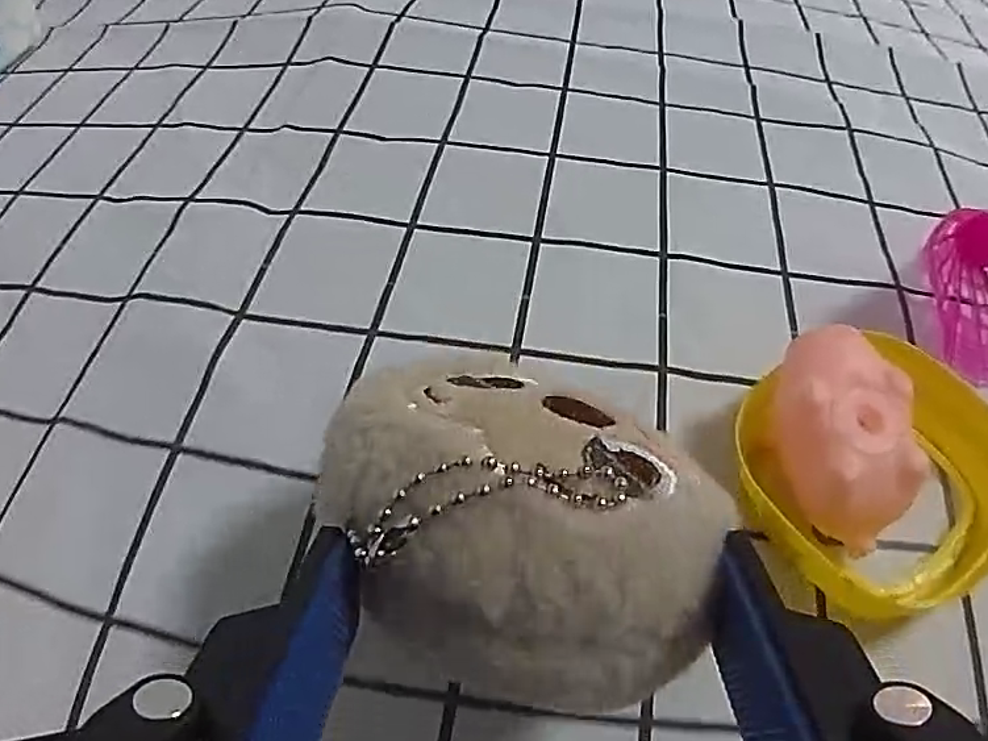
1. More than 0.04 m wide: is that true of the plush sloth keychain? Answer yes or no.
Yes.
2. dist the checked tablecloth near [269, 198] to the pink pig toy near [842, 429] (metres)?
Best guess: 0.189 m.
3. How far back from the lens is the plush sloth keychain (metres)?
0.114 m.
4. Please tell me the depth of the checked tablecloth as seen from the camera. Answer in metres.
Estimated at 0.253 m.
